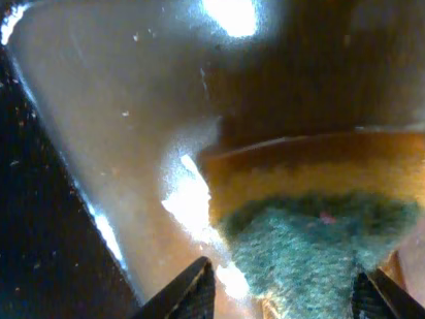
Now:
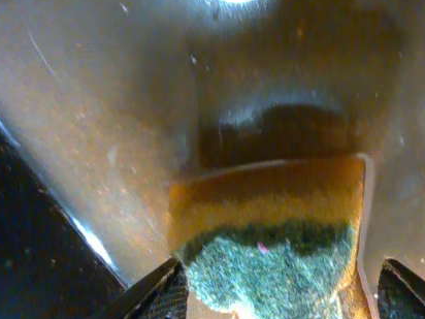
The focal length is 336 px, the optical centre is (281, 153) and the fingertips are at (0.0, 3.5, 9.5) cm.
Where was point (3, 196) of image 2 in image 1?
[37, 195]
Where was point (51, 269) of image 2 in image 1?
[74, 273]
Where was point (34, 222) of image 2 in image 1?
[62, 222]
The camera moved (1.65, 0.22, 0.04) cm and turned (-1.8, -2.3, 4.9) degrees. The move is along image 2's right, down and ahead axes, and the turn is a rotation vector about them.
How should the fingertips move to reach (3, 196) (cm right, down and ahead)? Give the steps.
In image 1: (37, 195)
Lens distortion: small
With the camera's turn undone = (37, 195) rotated by (1.8, 2.3, -4.9) degrees = (62, 203)
Parallax in x = 62 − 3 = 59 px
Pixels from centre = 62 − 281 = -219 px
Depth = (focal length × move right − pixels from centre × move ahead) ÷ parallax = (336 × 1.65 − (-219) × 0.04) ÷ 59 = (554.4 − (-8.76)) ÷ 59 = 563.16 ÷ 59 = 9.5 cm
Right of the camera = (x − centre x) × depth ÷ focal length = (3 − 281) × 9.5 ÷ 336 = -7.9 cm
Down from the camera = (y − centre y) × depth ÷ focal length = (196 − 153) × 9.5 ÷ 336 = 1.2 cm
Offset = (right, down, depth) − fingertips = (-7.9, 1.2, 9.5) − (0.0, 3.5, 9.5) = (-7.9, -2.3, 0.0) cm
Between the fingers? no
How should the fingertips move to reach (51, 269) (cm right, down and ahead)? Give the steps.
In image 1: (74, 273)
Lens distortion: small
With the camera's turn undone = (74, 273) rotated by (1.8, 2.3, -4.9) degrees = (104, 275)
Parallax in x = 104 − 51 = 53 px
Pixels from centre = 104 − 281 = -177 px
Depth = (focal length × move right − pixels from centre × move ahead) ÷ parallax = (336 × 1.65 − (-177) × 0.04) ÷ 53 = (554.4 − (-7.08)) ÷ 53 = 561.48 ÷ 53 = 10.6 cm
Right of the camera = (x − centre x) × depth ÷ focal length = (51 − 281) × 10.6 ÷ 336 = -7.3 cm
Down from the camera = (y − centre y) × depth ÷ focal length = (269 − 153) × 10.6 ÷ 336 = 3.7 cm
Offset = (right, down, depth) − fingertips = (-7.3, 3.7, 10.6) − (0.0, 3.5, 9.5) = (-7.3, 0.2, 1.1) cm
Between the fingers? no
